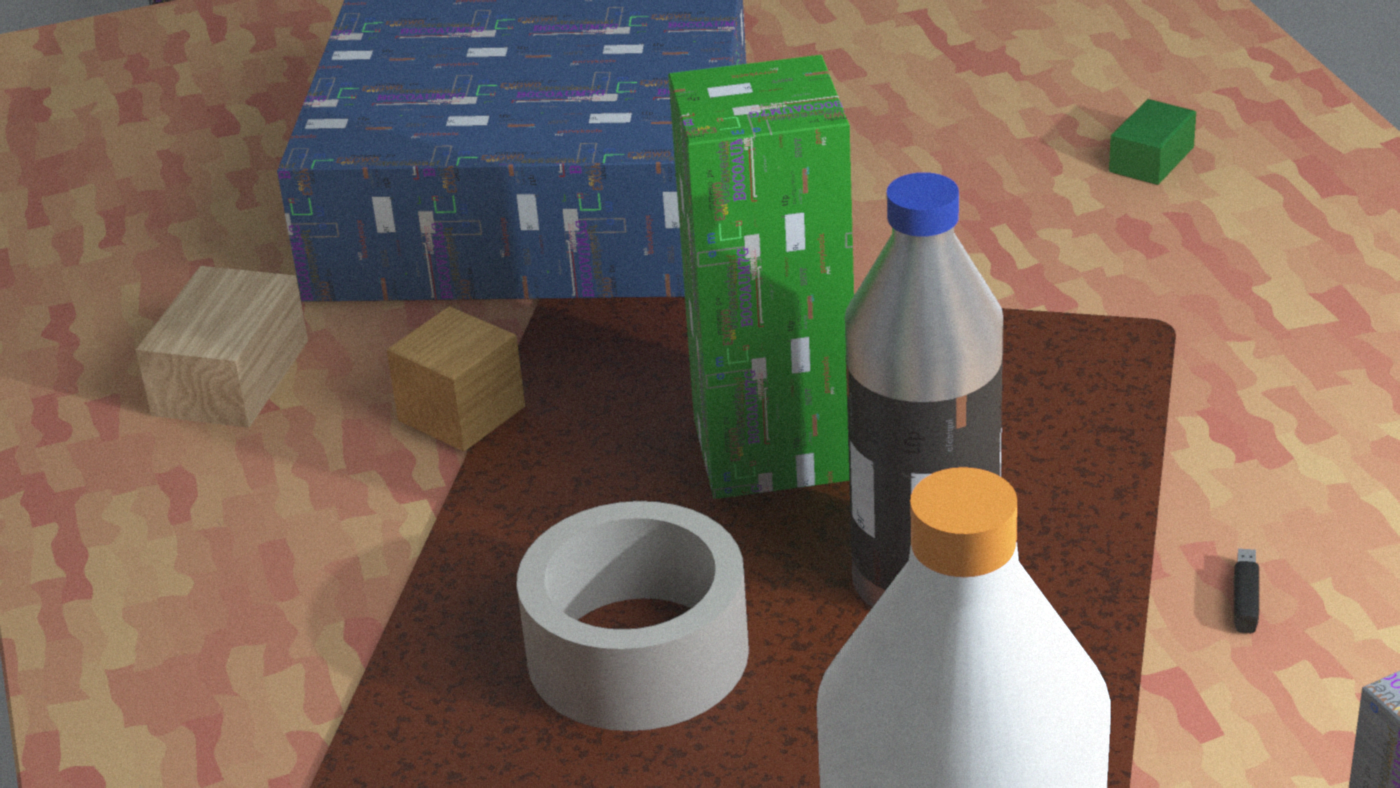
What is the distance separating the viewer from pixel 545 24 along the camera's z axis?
1431 mm

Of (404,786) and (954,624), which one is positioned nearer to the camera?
(954,624)

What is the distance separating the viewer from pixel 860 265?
1.365 meters

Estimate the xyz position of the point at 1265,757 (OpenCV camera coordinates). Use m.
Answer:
(0.240, 0.154, 1.039)

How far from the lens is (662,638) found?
104.8 centimetres

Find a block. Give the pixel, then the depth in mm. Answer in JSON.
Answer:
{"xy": [1152, 141], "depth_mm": 1402}

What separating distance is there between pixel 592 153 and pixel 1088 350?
0.282 m

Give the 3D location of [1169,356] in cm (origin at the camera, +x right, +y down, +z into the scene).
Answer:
(24.4, -1.9, 127.4)

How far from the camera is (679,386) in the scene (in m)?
1.278

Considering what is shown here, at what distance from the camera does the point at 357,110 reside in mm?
1361

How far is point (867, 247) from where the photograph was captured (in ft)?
4.525

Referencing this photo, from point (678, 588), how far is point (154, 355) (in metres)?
0.320

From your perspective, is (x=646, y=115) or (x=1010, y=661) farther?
(x=646, y=115)

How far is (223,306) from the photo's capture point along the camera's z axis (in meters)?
1.291

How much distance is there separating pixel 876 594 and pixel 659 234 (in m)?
0.287

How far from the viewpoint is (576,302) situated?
134.7 cm

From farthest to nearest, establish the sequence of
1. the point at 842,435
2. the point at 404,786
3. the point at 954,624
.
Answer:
the point at 842,435 → the point at 404,786 → the point at 954,624

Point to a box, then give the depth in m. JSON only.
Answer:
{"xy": [765, 269], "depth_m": 1.125}

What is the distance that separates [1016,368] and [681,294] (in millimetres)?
193
